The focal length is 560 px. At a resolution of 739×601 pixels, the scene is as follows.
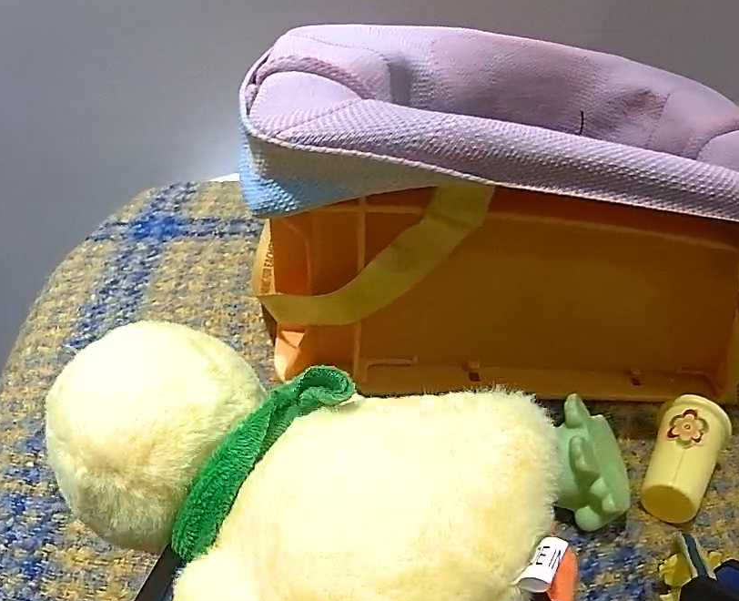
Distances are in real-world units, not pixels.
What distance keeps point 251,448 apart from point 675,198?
0.550ft

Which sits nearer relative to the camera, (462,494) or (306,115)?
(462,494)

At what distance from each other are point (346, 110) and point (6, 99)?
344 mm

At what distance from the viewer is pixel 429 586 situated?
0.077 metres

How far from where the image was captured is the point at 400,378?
0.888 ft

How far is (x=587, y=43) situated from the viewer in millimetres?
461

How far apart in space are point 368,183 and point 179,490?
0.132 m

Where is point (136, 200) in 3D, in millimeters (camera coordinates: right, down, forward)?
(-182, -86, 414)

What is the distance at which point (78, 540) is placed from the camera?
199mm

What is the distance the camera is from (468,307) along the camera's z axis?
25.4 centimetres

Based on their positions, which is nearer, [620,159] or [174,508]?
[174,508]

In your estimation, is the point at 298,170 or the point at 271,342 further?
the point at 271,342

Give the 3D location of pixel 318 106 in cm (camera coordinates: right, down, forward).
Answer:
(-1.8, -7.2, 19.6)

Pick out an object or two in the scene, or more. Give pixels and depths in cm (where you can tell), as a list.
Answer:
- yellow plush duck [366, 524]: 8.2 cm
- sandal [678, 567]

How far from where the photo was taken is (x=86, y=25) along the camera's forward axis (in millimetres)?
362

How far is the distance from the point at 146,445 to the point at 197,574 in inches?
1.00

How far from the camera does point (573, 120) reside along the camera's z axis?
1.091 ft

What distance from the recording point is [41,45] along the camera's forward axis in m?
0.353
